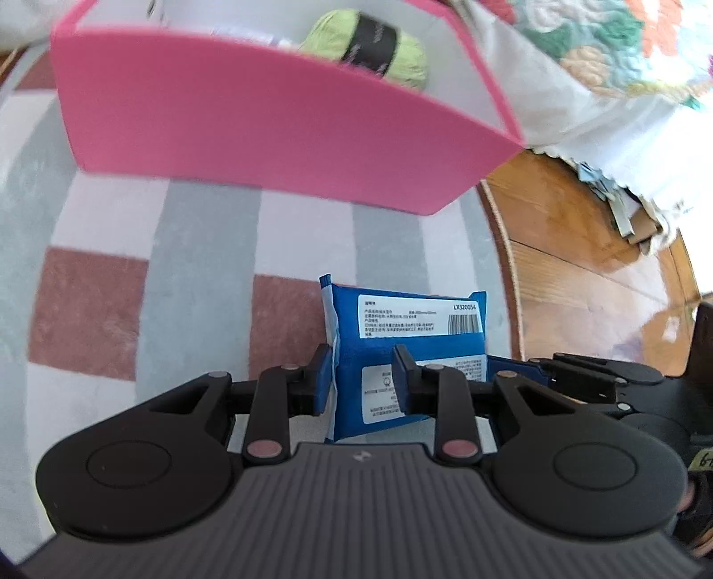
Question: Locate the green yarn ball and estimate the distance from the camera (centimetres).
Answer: column 369, row 40, 23.2 centimetres

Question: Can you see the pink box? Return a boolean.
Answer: true

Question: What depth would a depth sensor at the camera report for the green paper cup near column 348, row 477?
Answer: not in the image

